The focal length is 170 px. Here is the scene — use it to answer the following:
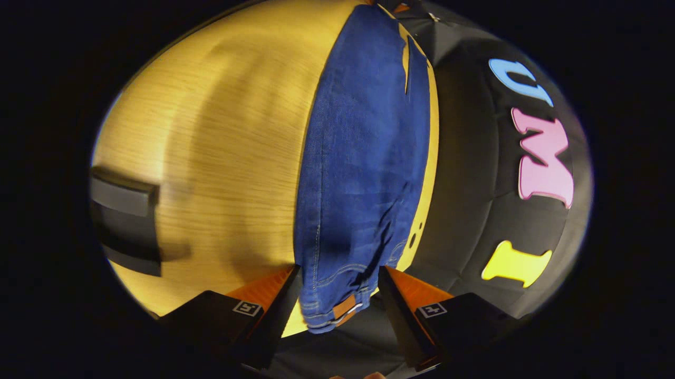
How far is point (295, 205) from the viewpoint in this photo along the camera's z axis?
0.371 feet

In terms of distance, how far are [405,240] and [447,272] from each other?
325 millimetres

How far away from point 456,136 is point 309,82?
0.57 metres

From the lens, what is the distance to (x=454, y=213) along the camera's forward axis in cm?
45.8

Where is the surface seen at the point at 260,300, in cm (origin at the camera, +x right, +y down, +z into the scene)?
(-4.3, 6.8, 6.9)

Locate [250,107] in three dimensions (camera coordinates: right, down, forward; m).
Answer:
(-0.050, -0.056, 0.075)

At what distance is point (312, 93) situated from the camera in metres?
0.10

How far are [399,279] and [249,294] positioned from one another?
10.3 cm

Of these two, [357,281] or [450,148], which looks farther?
[450,148]

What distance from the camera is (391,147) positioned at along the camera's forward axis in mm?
198

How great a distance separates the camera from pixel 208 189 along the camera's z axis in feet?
0.23

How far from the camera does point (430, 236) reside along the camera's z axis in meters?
0.51

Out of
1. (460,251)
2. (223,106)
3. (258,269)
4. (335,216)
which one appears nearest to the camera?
(223,106)

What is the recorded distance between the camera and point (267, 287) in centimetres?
8.5

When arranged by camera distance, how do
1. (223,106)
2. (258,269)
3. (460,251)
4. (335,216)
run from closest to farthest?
1. (223,106)
2. (258,269)
3. (335,216)
4. (460,251)

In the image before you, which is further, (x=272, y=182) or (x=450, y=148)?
(x=450, y=148)

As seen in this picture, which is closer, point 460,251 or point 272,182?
point 272,182

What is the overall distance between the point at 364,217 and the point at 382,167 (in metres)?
0.07

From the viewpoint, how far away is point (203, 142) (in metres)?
0.06

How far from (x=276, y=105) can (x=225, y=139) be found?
0.04 metres

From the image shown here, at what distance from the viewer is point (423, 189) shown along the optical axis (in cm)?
40.6

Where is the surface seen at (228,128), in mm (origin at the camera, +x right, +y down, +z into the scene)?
(-59, -40, 70)

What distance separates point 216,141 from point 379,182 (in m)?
0.16
